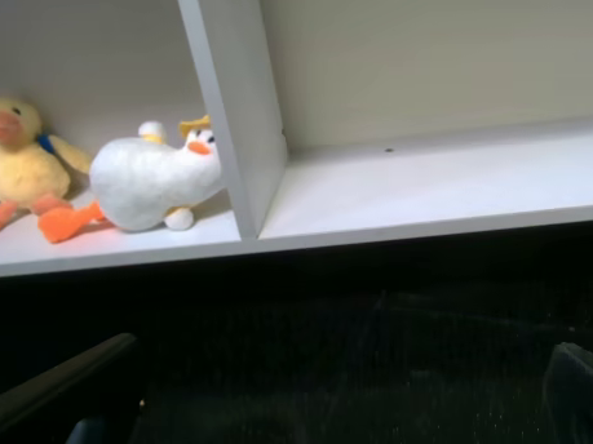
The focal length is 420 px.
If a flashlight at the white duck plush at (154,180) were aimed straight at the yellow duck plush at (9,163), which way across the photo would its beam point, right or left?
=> left
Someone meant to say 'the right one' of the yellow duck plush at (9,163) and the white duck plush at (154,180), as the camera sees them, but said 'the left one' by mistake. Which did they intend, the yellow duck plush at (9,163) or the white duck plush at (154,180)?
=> the white duck plush
